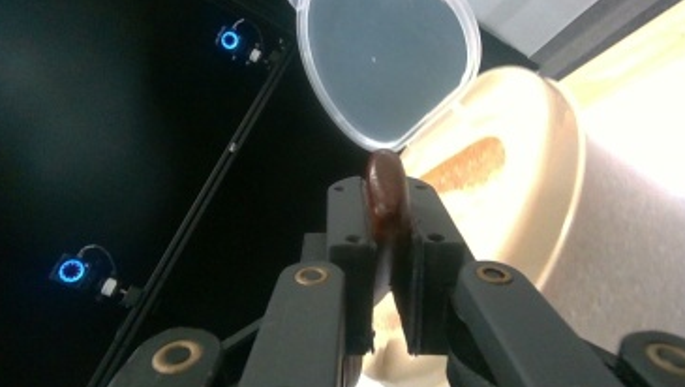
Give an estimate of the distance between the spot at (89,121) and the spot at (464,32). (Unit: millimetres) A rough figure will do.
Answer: 1236 mm
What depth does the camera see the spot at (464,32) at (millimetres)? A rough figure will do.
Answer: 215 mm
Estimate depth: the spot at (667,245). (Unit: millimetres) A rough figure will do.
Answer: 191 mm
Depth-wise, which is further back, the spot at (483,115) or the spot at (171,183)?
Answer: The spot at (171,183)
